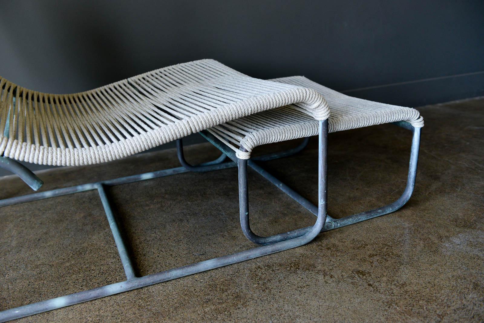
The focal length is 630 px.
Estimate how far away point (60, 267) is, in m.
1.43
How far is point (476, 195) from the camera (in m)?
1.67
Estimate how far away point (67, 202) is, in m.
1.74
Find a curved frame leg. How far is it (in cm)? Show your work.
Pixel: (330, 220)
Endpoints: (240, 226), (416, 173)
Span in the image = √((416 - 240)² + (226 - 173)²) = 184 px
Actual span ≈ 45.0 cm
Depth = focal length × actual span / span in the image = 630 × 45.0 / 184 = 154.1 cm
